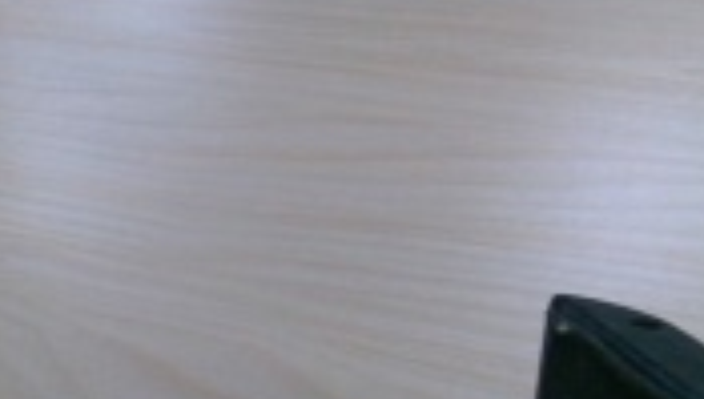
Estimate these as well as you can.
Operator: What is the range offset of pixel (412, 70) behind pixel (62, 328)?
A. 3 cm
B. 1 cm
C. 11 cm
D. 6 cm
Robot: C
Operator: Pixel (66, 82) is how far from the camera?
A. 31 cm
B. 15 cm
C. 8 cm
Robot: A
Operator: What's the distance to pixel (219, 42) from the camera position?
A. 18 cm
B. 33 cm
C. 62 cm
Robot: B
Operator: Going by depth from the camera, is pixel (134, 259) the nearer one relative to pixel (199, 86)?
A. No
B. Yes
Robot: B
